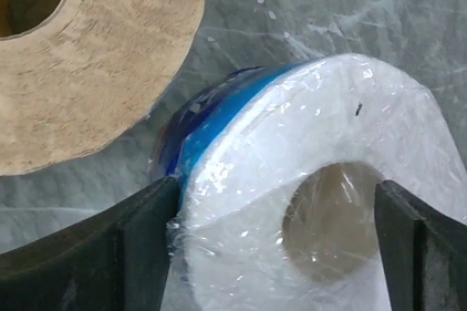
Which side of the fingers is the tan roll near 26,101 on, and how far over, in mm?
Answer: left by 68
